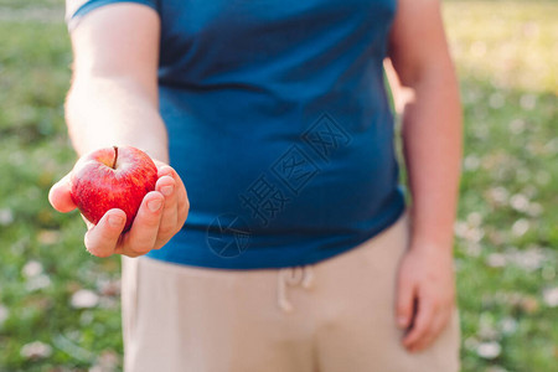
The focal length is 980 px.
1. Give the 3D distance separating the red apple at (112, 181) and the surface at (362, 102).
0.289m
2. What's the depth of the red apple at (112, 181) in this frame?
0.828m
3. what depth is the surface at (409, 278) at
1.047m
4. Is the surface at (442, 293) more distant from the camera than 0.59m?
Yes
